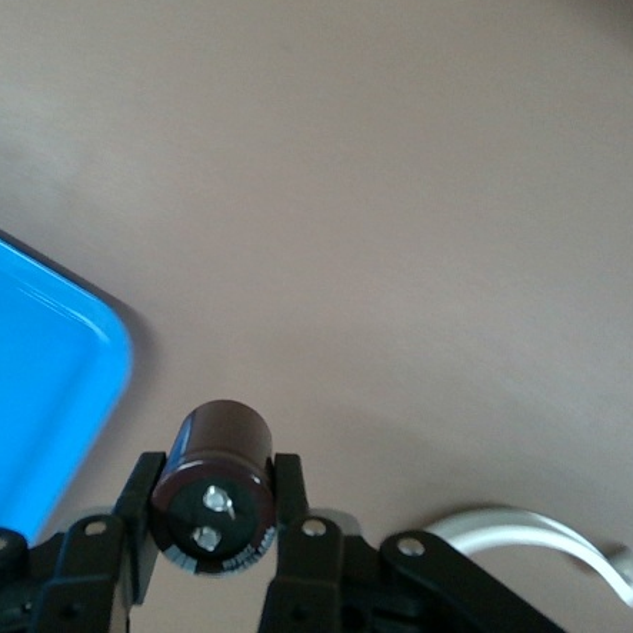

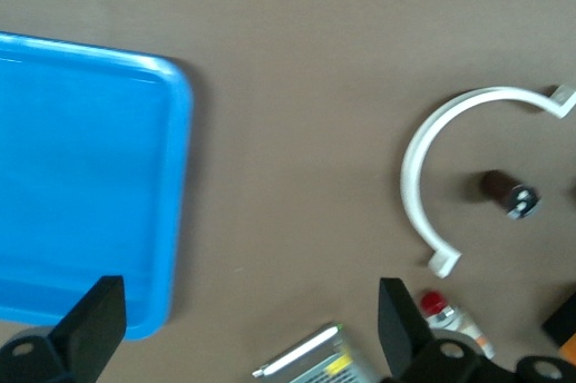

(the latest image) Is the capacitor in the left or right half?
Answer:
Right.
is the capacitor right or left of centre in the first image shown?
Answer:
Left.
